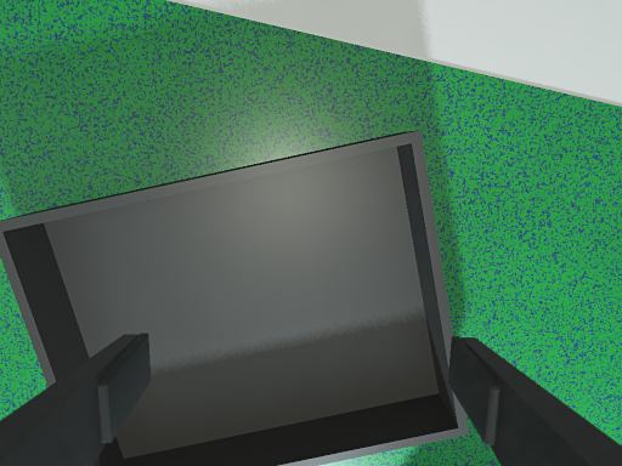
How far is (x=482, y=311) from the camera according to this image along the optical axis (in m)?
0.302

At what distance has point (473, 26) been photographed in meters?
0.267

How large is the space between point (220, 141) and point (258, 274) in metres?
0.087

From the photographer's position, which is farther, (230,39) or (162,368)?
(162,368)

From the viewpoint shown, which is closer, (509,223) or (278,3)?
(278,3)

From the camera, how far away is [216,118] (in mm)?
272

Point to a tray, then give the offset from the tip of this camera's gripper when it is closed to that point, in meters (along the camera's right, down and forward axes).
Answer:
(255,307), offset (-0.033, 0.015, 0.171)

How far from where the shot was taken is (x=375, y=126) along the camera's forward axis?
27.6 cm

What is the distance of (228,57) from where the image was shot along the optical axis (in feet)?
0.871

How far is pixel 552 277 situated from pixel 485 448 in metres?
0.132

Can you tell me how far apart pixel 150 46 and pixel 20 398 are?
24.7 cm

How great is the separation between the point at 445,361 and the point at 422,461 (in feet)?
0.339

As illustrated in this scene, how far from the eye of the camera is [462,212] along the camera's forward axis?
288 mm

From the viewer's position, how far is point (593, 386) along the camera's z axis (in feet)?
1.034

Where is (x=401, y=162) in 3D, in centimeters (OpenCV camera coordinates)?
(5.4, -4.3, 27.1)

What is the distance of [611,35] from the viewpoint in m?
0.270

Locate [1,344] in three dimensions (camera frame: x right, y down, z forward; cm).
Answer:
(-20.3, 7.3, 29.7)

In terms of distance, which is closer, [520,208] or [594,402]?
[520,208]
